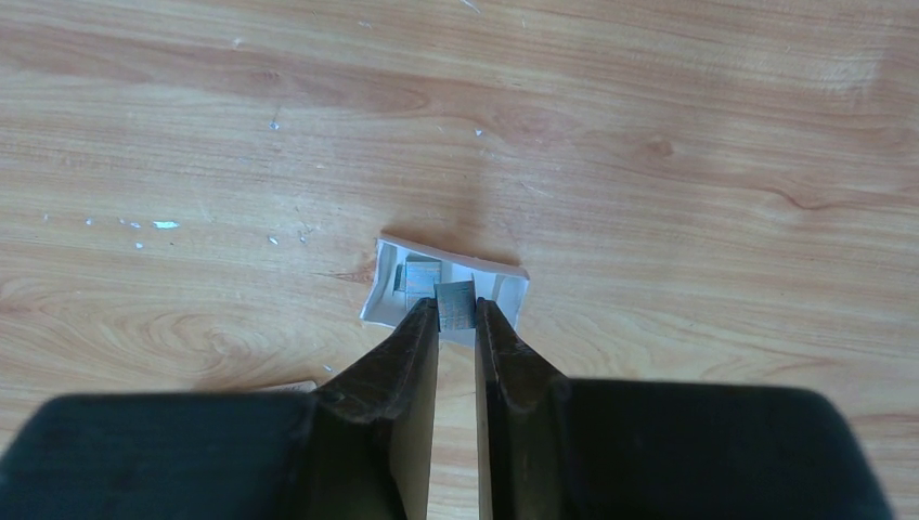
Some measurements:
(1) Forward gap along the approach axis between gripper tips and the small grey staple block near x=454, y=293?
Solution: 10 mm.
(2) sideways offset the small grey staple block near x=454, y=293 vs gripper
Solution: Right: 6 mm.
